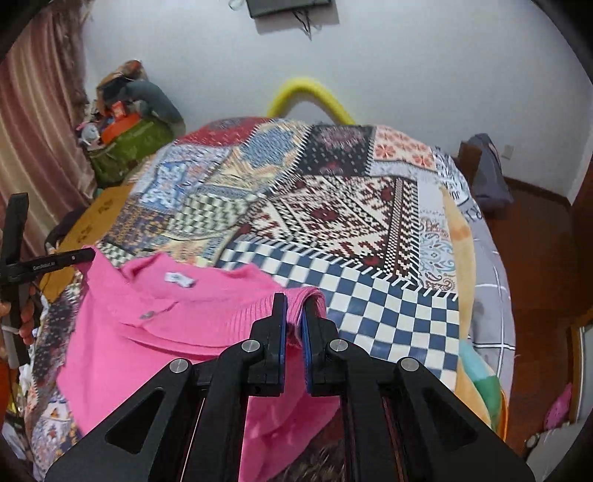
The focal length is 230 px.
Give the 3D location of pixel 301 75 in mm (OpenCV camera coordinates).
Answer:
(62, -879, 946)

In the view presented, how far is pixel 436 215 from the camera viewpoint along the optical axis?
26.2 centimetres

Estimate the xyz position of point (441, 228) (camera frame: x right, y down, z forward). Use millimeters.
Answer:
(190, -21, 242)

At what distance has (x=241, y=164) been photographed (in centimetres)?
46.3

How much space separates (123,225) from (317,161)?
1.536ft

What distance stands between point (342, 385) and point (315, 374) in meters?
0.010

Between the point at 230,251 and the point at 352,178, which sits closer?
the point at 230,251

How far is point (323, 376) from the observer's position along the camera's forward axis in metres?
0.067

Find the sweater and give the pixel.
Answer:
(155, 333)

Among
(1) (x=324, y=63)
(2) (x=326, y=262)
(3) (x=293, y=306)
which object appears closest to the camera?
(3) (x=293, y=306)

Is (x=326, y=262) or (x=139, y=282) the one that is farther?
(x=139, y=282)

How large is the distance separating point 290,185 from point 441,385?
369mm

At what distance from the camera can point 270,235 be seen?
0.820ft

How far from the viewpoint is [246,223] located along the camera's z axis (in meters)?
0.280

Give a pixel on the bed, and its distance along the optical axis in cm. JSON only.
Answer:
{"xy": [352, 207], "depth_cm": 31.2}

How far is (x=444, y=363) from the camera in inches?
4.91

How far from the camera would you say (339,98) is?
1.002 metres

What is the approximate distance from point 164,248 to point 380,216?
0.335 m

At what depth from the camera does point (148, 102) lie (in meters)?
1.047
